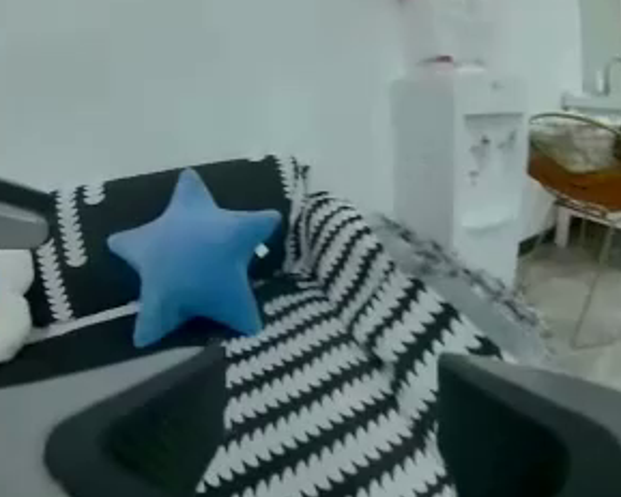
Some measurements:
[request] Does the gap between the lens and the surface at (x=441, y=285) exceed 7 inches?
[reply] yes
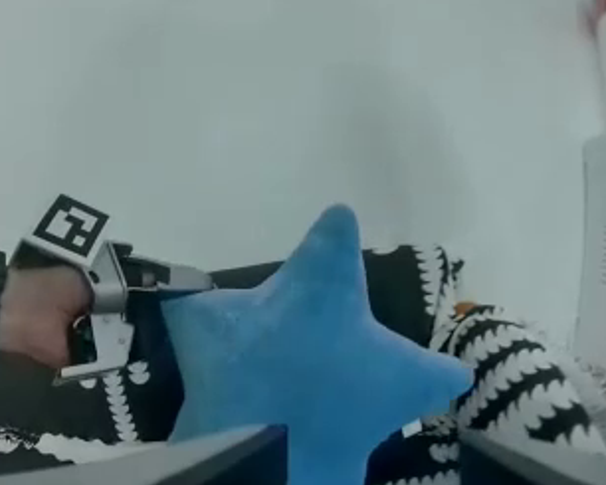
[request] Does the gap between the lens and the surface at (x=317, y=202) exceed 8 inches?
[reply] yes
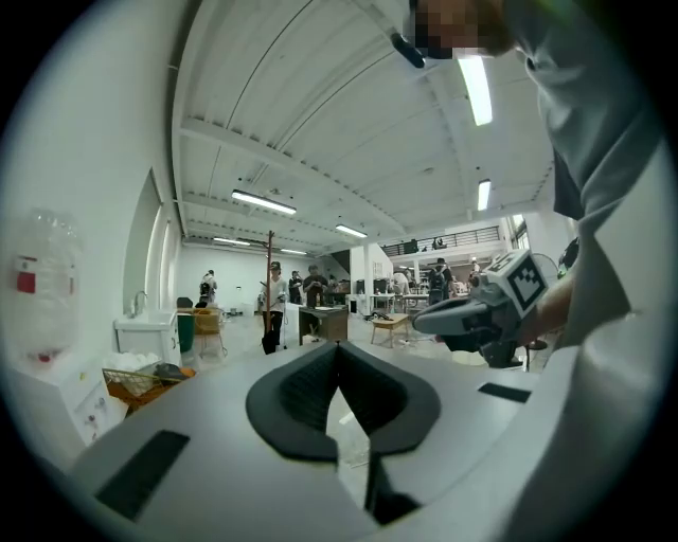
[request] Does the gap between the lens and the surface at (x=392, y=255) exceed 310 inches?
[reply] no
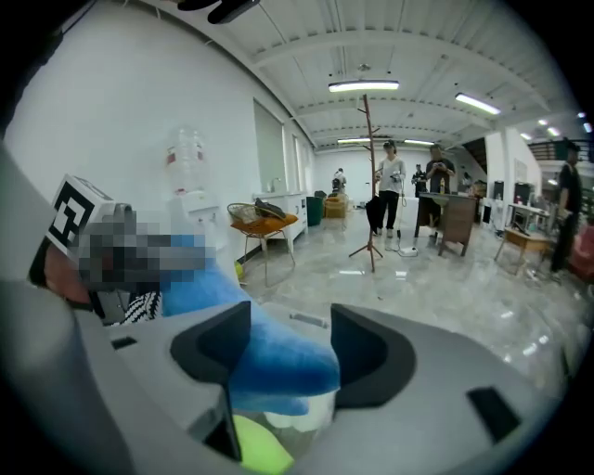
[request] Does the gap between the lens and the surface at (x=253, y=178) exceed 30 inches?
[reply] yes
